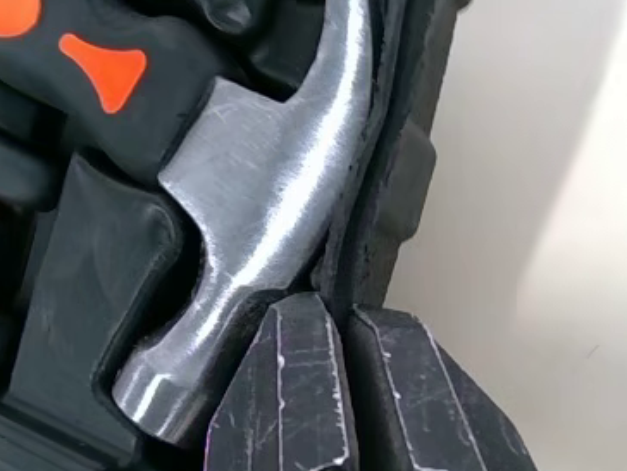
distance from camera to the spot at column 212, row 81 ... 0.116 meters.
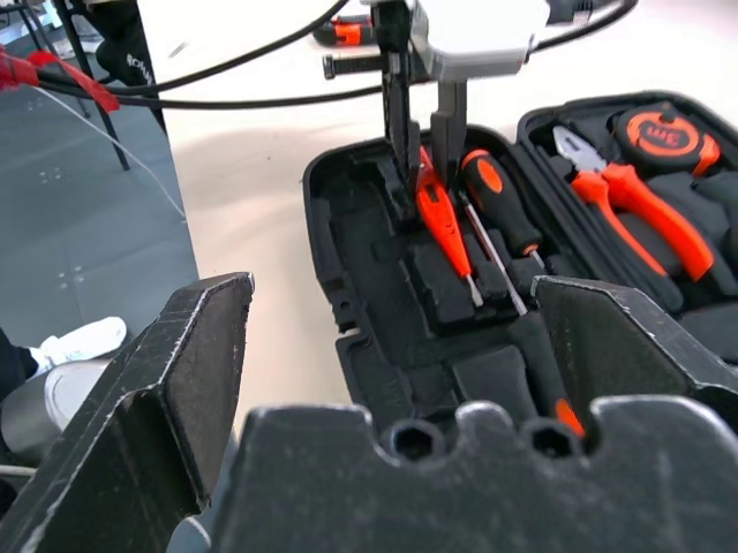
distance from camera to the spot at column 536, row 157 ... 0.291 meters.
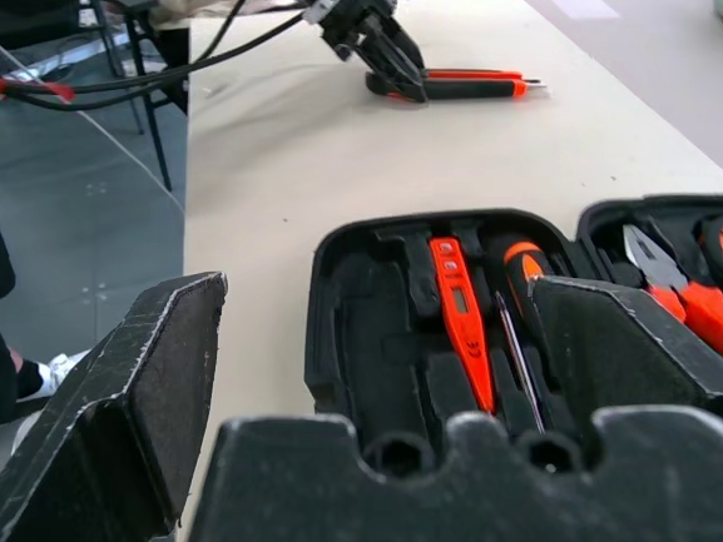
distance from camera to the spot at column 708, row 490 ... 0.046 meters.
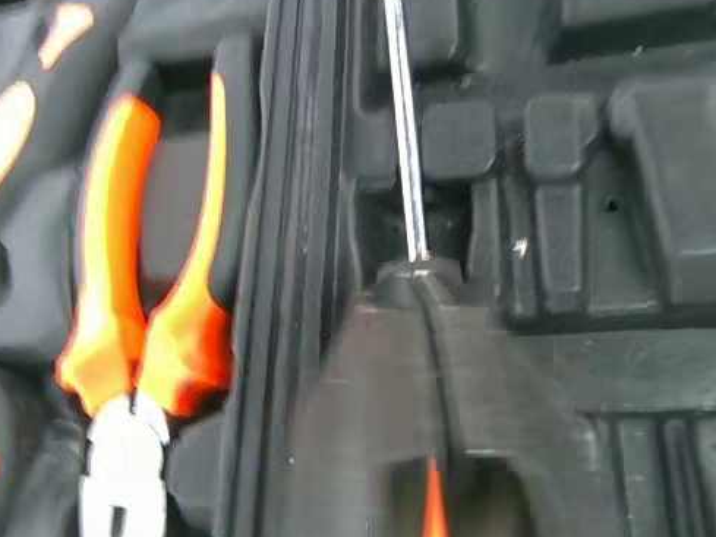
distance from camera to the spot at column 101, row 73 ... 0.176 meters.
